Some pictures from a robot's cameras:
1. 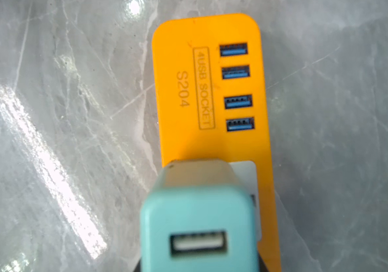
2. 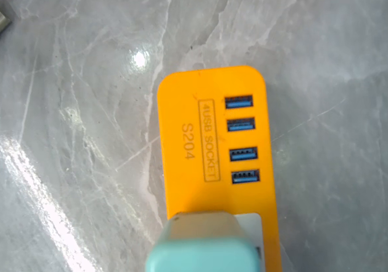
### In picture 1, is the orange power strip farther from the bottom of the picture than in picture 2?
yes

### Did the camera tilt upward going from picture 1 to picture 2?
yes

